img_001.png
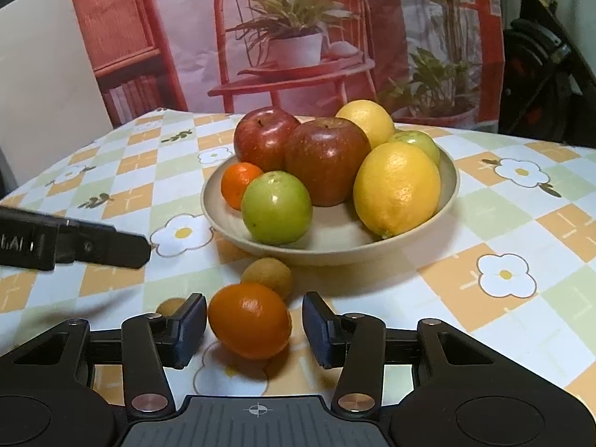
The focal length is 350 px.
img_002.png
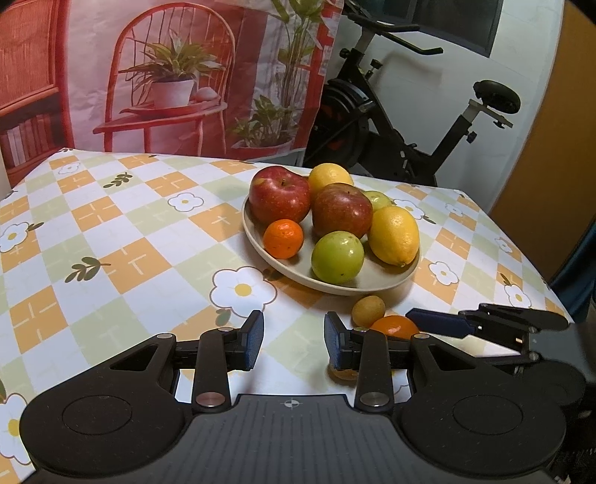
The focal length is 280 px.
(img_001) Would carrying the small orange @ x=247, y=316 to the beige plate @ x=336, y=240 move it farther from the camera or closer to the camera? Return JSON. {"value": "farther"}
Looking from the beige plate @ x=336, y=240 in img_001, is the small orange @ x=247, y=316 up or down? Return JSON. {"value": "down"}
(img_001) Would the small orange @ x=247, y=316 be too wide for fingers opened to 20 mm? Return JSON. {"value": true}
